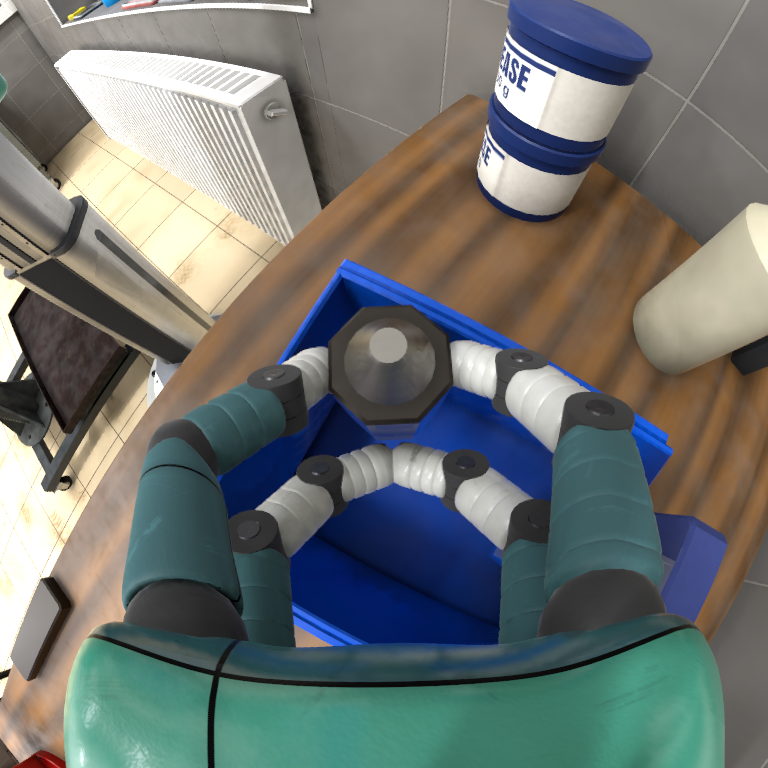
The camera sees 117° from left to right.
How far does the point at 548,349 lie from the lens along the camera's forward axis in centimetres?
27.7

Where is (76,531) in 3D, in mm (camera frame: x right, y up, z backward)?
(-290, -139, -253)

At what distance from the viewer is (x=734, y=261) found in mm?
151

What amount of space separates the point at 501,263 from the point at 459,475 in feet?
0.764

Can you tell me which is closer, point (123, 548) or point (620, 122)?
point (123, 548)

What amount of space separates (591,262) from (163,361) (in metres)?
1.070

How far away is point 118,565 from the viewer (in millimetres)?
247

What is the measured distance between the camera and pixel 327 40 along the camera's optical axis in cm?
41.2

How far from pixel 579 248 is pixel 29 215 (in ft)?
2.307

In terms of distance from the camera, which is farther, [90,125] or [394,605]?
[90,125]

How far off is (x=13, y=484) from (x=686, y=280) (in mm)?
2160

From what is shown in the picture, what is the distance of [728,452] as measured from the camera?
9.76 inches

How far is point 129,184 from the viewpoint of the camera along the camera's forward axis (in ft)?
4.597

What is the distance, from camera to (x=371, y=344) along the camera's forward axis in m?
0.102

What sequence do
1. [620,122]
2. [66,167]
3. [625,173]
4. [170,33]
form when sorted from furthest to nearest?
1. [66,167]
2. [170,33]
3. [625,173]
4. [620,122]

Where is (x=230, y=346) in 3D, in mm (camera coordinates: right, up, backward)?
(-124, 30, -287)

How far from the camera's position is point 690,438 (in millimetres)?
254

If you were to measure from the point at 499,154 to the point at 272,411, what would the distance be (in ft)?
0.897

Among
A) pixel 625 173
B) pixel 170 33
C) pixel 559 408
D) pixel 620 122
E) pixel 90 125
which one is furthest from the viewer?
pixel 90 125

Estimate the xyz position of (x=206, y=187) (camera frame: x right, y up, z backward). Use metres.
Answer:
(-0.574, 0.635, -1.013)

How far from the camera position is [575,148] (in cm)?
20.9

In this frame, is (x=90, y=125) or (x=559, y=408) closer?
(x=559, y=408)

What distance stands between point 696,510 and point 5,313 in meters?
2.610
